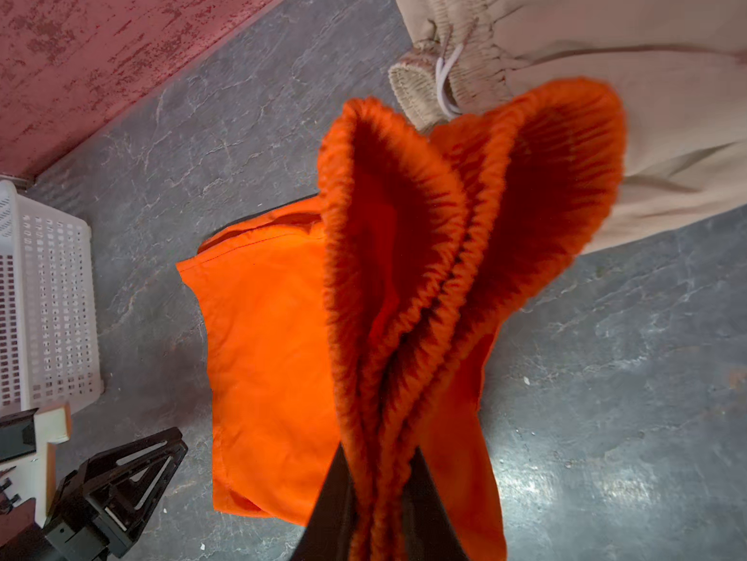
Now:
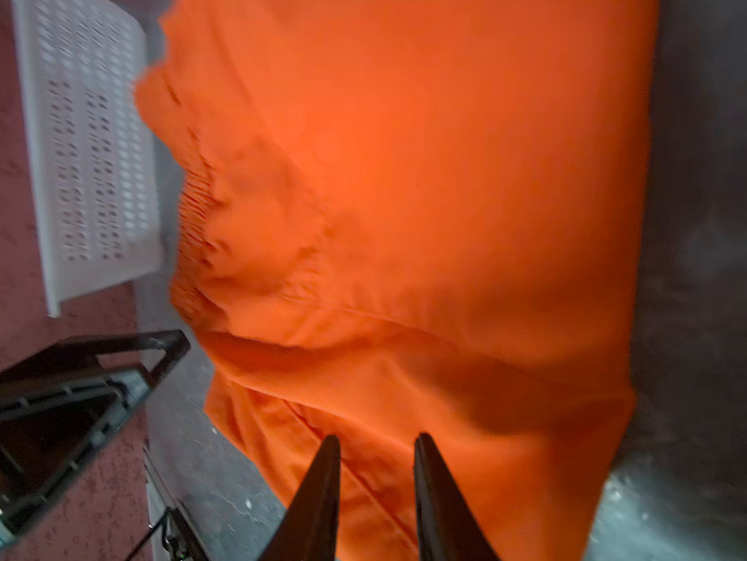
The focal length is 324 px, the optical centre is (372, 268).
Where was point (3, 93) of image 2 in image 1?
out of view
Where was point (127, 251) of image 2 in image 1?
[79, 389]
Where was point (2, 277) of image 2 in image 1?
out of view
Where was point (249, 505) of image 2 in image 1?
[203, 546]
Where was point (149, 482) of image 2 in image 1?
out of view
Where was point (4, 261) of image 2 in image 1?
out of view
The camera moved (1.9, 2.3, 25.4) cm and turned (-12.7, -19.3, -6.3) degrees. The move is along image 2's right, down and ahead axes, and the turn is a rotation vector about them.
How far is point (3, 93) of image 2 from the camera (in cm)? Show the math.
In image 1: out of view, so can't triangulate
Depth by eye ≈ 49.5 cm
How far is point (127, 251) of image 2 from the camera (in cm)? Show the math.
In image 1: (79, 389)
Lens distortion: small, but non-square pixels can throw off triangulation
Depth by eye ≈ 36.5 cm
